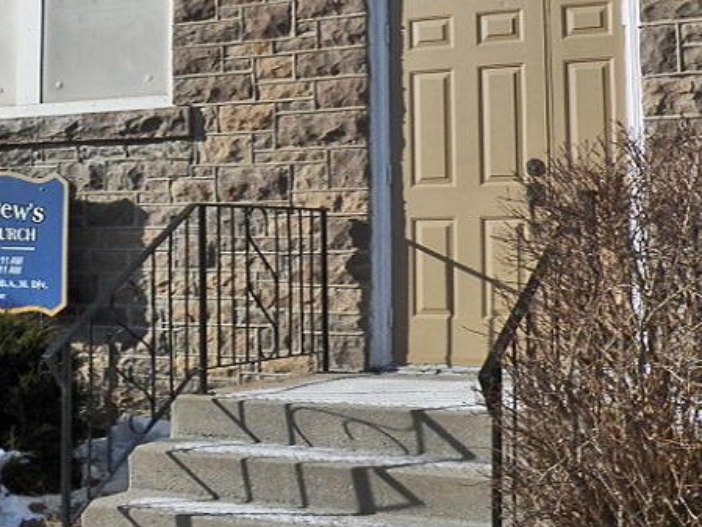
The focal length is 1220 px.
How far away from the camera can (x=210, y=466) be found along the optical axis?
463 centimetres

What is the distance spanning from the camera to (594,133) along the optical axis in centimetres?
611

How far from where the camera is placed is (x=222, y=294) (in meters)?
6.66

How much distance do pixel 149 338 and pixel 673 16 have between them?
3208 millimetres

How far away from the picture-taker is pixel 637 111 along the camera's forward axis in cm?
603

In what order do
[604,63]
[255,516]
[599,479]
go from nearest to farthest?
[599,479] → [255,516] → [604,63]

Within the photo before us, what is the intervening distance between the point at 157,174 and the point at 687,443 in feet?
13.6

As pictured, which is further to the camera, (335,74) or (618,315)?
(335,74)

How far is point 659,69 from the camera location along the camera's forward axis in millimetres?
5956

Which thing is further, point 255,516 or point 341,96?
point 341,96

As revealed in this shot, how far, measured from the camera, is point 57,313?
6.81 meters

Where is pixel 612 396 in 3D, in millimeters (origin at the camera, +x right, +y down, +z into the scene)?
(695, 357, 3384)

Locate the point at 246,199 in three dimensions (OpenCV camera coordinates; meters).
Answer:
(-0.57, -0.35, 6.60)

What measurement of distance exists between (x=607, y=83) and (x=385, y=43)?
115 cm

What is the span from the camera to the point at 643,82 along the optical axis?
5.98 metres

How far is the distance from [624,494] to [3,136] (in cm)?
495

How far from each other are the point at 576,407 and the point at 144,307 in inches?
152

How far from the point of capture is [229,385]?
6.21m

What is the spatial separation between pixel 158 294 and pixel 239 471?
8.14ft

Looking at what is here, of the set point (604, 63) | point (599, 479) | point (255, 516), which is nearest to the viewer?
point (599, 479)

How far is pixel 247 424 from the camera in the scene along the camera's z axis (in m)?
4.93

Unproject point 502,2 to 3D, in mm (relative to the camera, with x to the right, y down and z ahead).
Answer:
(759, -1321, 6311)
